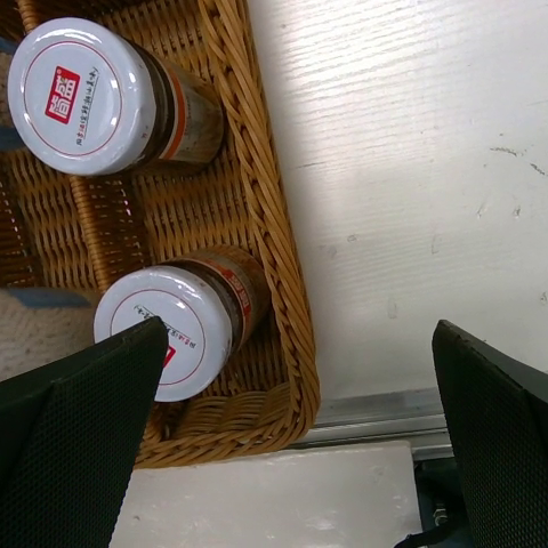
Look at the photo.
how far till the fingertips are even with the jar seen at column 101, row 107
3.4 inches
How much more forward travel do the fingers need to be level with the wicker tray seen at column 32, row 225?
5.3 inches
Give the lateral move that would center the gripper on the jar seen at column 101, row 107.
3.2 inches to the left
how far left or right do the fingers have to go to be in line with the wicker tray
7.3 inches to the left
